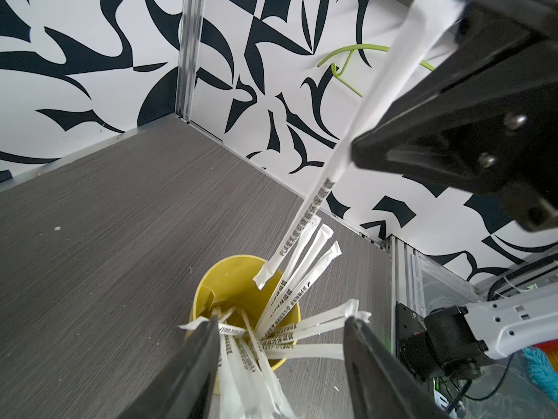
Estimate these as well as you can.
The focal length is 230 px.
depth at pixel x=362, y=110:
105 mm
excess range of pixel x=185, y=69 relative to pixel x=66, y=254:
277 mm
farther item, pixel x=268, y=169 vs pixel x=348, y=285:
pixel x=268, y=169
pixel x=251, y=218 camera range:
539 mm
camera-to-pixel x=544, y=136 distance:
100 mm
